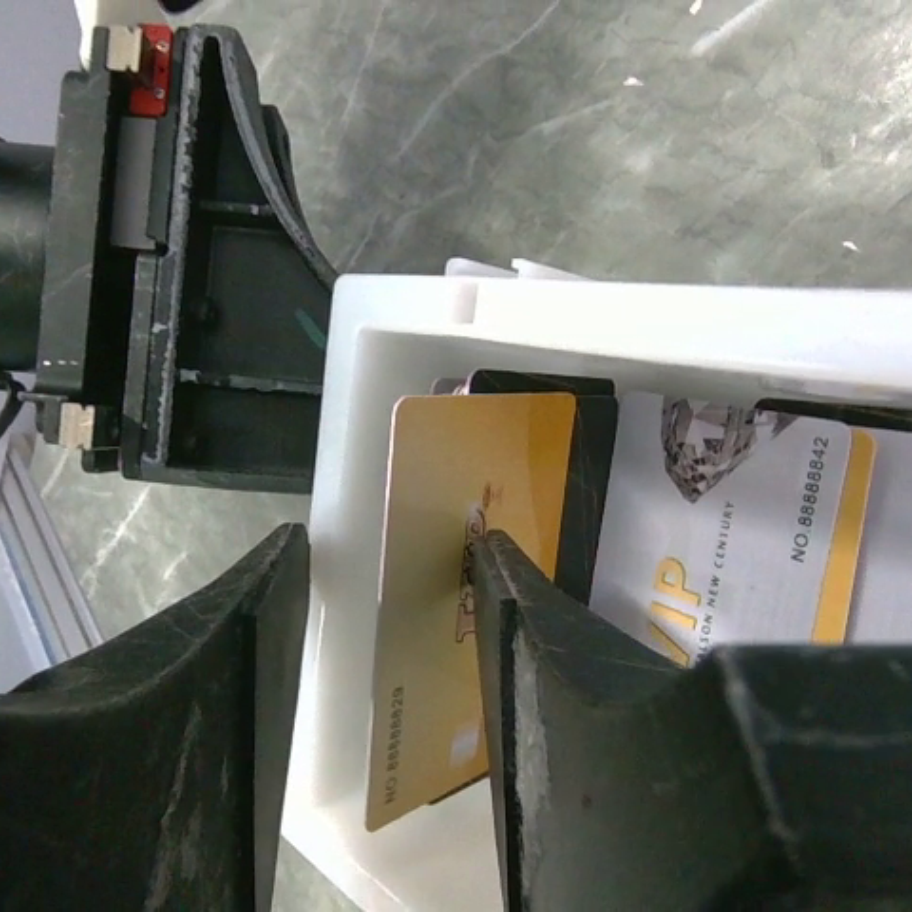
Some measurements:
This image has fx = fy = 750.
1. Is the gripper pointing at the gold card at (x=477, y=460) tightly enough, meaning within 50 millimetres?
yep
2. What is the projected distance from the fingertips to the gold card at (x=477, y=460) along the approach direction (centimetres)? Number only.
0.7
